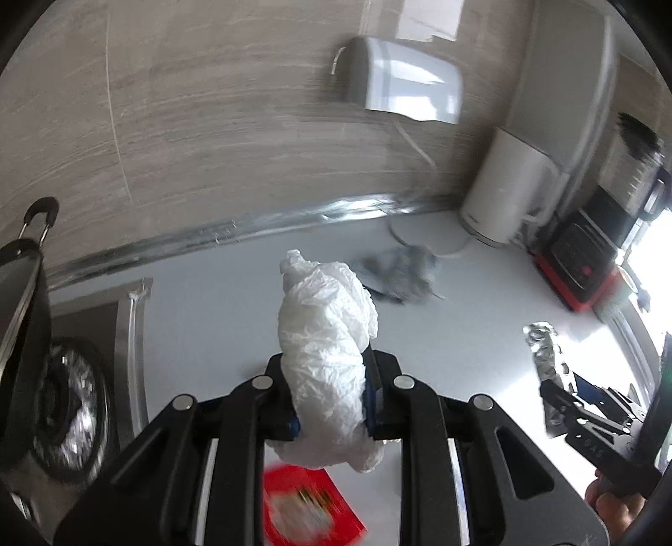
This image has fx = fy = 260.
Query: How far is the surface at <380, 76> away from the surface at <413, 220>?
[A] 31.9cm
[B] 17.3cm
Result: A
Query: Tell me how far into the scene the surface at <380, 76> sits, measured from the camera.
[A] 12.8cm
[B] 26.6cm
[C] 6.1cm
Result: B
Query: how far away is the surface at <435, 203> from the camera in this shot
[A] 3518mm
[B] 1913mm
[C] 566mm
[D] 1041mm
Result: C
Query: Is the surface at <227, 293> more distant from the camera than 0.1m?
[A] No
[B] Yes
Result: B
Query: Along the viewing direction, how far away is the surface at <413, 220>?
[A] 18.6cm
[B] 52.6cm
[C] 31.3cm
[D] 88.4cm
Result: B
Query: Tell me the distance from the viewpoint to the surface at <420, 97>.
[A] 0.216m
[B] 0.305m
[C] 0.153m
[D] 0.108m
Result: B
